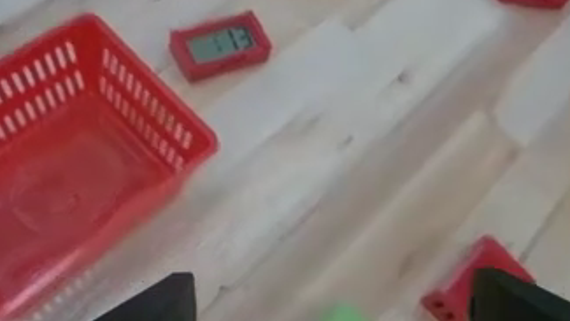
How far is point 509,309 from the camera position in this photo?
0.089 metres

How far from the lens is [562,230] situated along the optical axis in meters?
0.402

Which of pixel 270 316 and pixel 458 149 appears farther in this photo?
pixel 458 149

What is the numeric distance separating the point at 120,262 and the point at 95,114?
0.320ft

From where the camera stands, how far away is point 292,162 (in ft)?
1.249

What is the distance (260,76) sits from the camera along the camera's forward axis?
407 mm

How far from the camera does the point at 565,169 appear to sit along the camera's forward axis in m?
0.427

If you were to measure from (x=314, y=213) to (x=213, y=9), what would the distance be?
6.77 inches

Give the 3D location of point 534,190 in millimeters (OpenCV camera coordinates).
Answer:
(182, 22, 413)

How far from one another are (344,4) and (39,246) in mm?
287

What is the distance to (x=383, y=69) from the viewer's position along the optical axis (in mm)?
434

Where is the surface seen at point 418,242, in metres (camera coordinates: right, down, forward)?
(0.088, 0.055, 0.373)

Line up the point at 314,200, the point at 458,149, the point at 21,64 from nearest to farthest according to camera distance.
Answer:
the point at 21,64 < the point at 314,200 < the point at 458,149

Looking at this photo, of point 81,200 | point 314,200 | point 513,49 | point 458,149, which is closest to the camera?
point 81,200

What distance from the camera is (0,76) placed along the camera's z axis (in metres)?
0.308

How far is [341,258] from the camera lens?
0.357 metres

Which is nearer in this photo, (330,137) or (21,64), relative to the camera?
(21,64)

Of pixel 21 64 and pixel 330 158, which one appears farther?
pixel 330 158

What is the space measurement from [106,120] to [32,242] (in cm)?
8.9

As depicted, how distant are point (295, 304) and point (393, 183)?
11.2 cm

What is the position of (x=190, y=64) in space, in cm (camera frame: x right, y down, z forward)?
(-6.3, -6.4, 38.3)

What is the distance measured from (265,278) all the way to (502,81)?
25.5 centimetres

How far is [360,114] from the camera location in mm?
411
